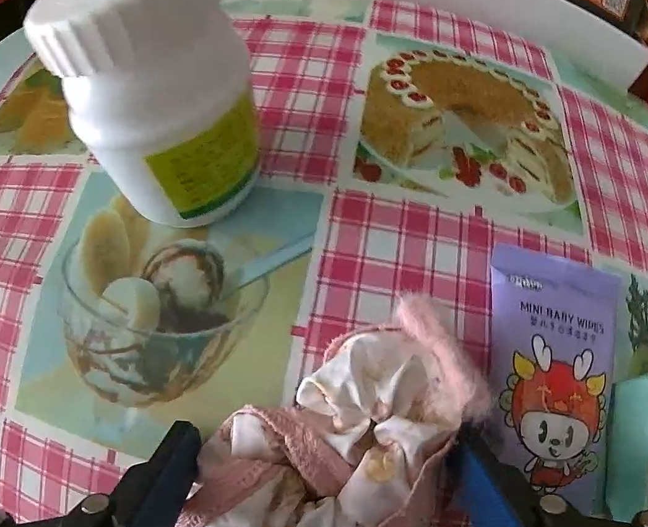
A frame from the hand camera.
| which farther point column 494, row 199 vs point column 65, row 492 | Point column 494, row 199. |
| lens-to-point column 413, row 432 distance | 0.09 m. |
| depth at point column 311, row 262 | 0.14 m. |
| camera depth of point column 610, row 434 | 0.11 m. |
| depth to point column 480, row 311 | 0.13 m. |
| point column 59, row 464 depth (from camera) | 0.10 m. |
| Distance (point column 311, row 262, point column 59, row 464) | 0.12 m. |
